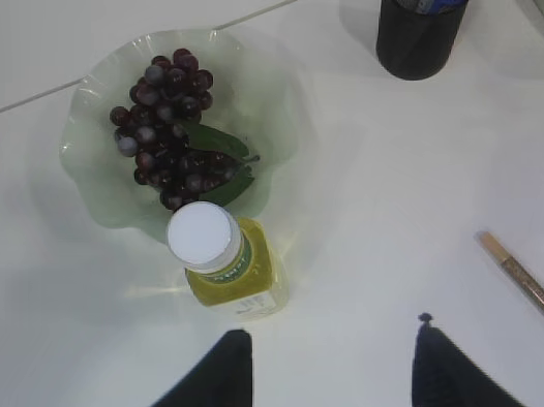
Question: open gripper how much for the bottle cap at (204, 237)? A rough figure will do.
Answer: 4 cm

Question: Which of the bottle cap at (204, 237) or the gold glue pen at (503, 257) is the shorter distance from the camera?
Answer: The bottle cap

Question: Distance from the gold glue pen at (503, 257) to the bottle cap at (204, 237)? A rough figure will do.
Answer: 31 cm

